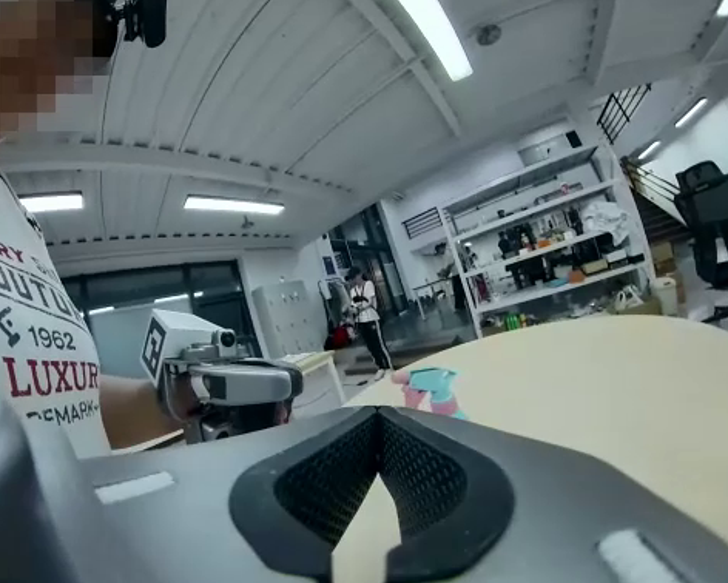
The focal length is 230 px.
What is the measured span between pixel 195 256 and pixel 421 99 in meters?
3.961

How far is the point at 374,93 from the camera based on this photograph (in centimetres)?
178.9

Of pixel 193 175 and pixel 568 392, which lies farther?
pixel 193 175

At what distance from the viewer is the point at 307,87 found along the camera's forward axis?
1556 millimetres

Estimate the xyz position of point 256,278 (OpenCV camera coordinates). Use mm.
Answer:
(-1974, -238, 4117)

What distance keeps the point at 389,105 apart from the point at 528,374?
2.590m

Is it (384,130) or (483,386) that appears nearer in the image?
(483,386)

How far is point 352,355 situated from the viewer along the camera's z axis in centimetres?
399.7

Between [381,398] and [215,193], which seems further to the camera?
[215,193]

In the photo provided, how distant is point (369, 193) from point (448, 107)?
70.21 inches

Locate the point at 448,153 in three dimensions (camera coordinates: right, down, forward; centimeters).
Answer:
(112.8, -189.0, 278.6)

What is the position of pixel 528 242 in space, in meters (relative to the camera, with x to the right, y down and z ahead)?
(1.725, -0.515, 2.104)

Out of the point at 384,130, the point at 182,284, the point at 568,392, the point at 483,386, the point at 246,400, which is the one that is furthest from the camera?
the point at 182,284

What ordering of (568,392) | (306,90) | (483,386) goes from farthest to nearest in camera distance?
(306,90)
(483,386)
(568,392)

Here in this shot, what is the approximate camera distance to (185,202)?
1934 millimetres

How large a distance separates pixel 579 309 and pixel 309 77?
11.233 feet

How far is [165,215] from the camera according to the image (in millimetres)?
2475

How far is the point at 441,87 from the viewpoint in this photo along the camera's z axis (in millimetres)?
1823

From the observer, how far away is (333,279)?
5045 millimetres

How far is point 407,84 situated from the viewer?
5.709 feet

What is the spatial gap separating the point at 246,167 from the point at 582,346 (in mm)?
3004

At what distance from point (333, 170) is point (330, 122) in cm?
88.2

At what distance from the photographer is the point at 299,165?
102.88 inches
